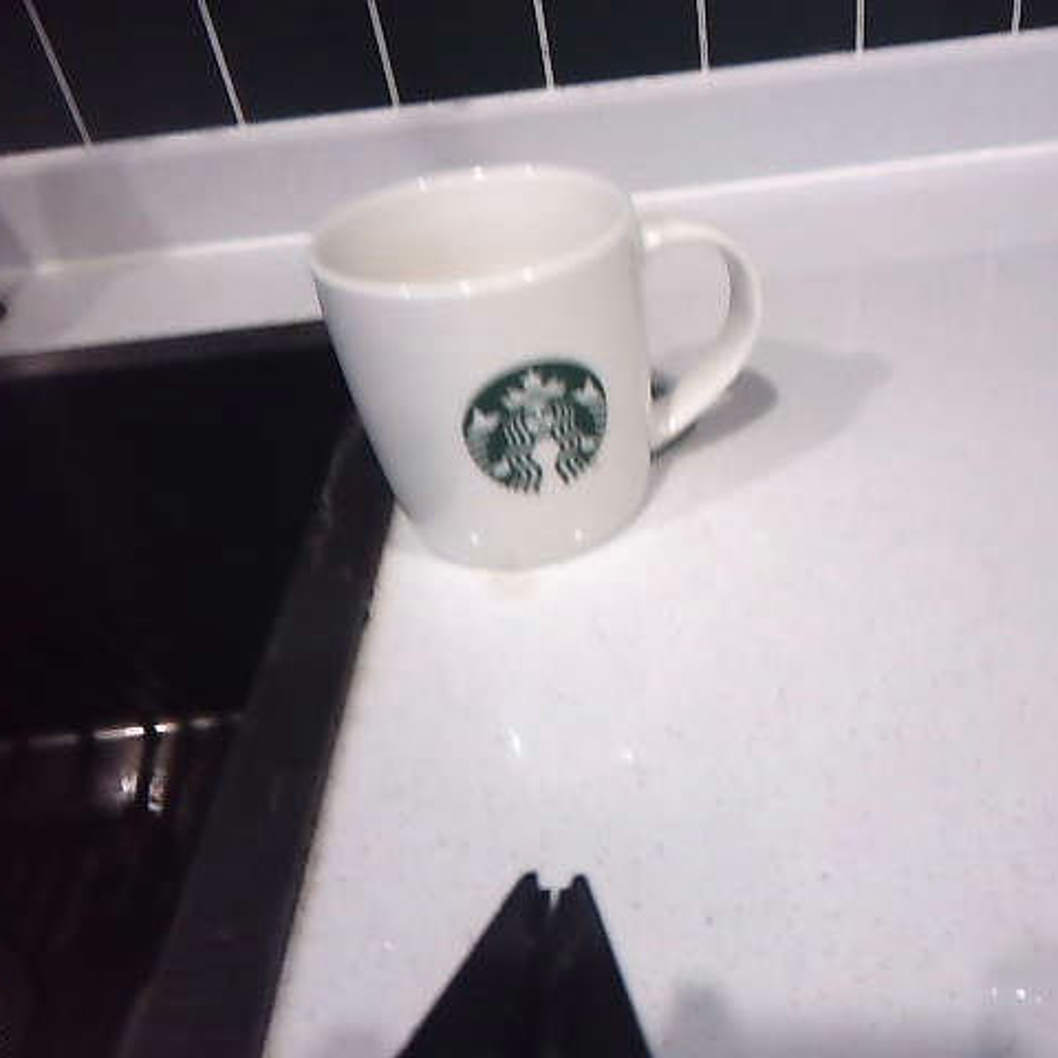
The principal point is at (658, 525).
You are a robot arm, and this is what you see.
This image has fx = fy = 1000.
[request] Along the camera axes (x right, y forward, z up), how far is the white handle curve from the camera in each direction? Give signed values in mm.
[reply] (15, 318, 46)
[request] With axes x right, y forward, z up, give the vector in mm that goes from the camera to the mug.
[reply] (-42, 230, 55)
